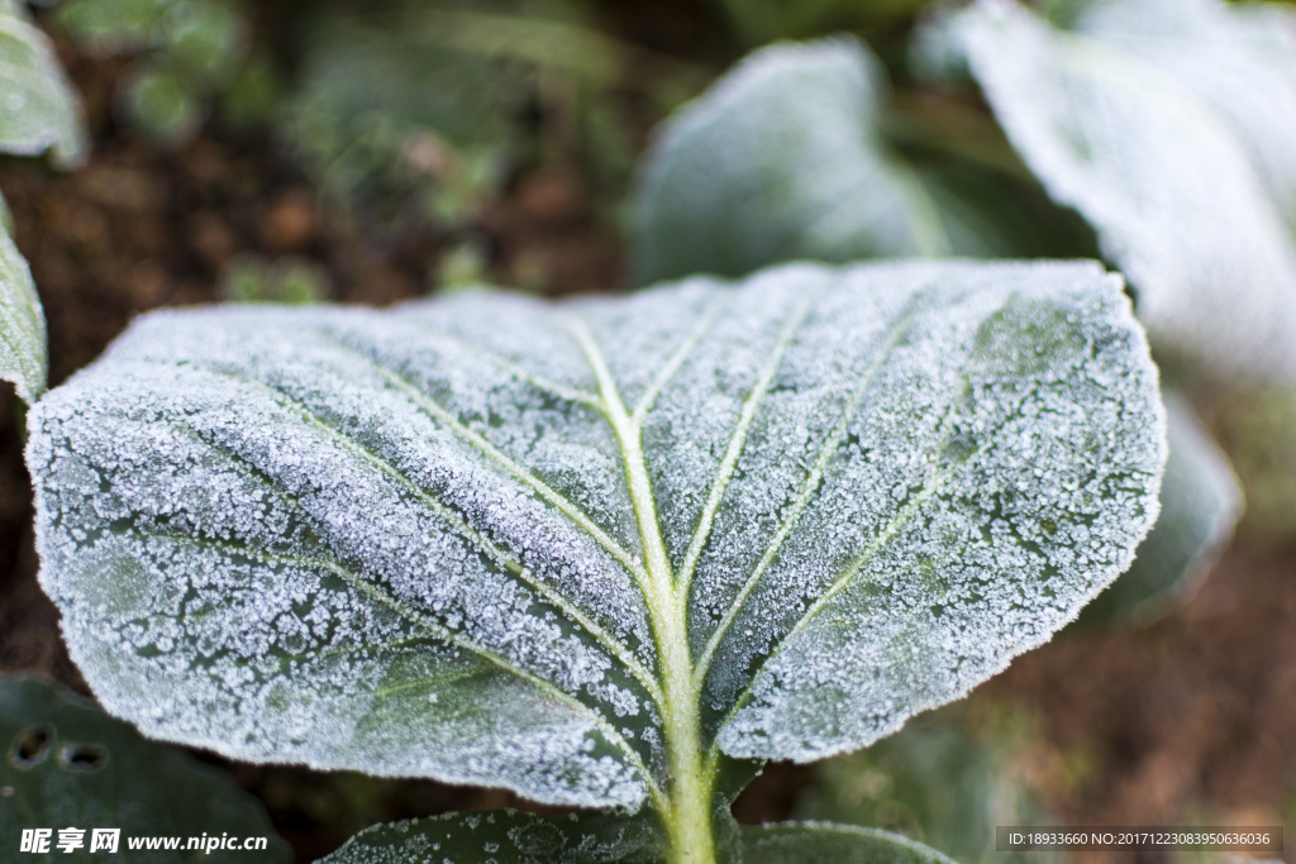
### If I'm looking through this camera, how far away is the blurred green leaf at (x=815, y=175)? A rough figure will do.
21 cm or so.

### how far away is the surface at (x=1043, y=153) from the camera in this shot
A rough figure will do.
Close to 19 cm.

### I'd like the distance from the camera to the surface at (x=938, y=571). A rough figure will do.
It's 13 cm away.

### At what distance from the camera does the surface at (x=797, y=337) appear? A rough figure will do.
It's roughly 15 cm from the lens.

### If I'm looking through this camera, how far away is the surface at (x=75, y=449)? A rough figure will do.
Maybe 13 cm.

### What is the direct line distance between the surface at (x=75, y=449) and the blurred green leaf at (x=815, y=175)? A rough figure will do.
Straight line: 14 cm.

